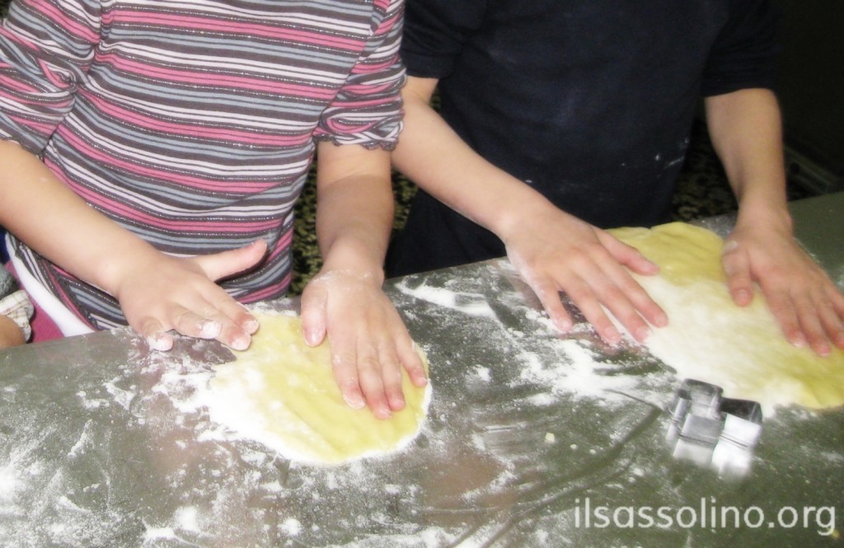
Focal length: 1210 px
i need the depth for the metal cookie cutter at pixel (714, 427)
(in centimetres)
85.3 centimetres.
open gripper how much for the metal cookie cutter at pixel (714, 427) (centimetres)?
6.7 centimetres.
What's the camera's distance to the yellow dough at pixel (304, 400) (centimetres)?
85.5 centimetres.
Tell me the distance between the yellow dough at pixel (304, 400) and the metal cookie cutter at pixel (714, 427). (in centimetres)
29.0 centimetres.
